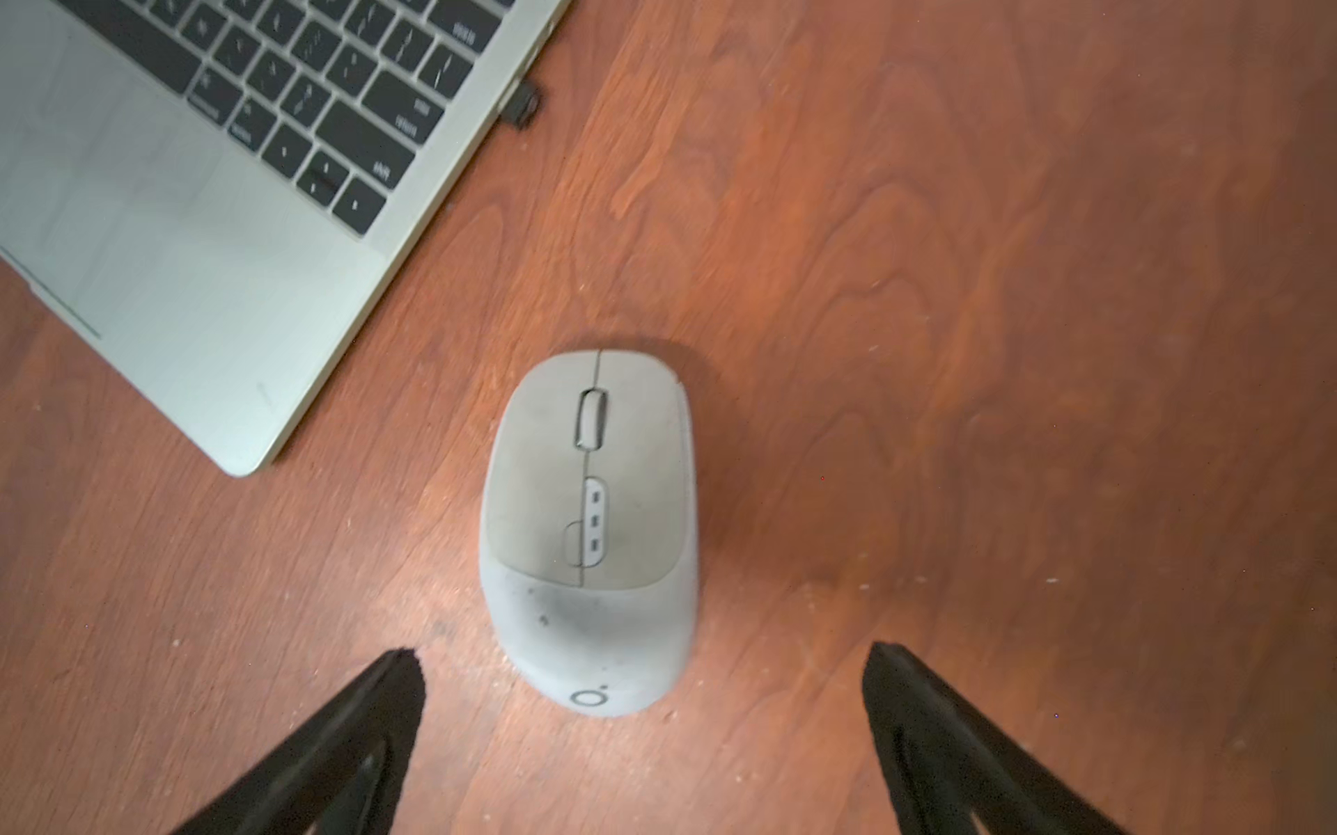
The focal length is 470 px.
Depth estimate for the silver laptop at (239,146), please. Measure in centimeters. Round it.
It's about 18 centimeters away.
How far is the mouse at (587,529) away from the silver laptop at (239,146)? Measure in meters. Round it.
Just about 0.20 meters.
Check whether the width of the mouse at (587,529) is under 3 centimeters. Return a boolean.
false
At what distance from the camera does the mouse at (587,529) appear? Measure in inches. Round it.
Roughly 5 inches.
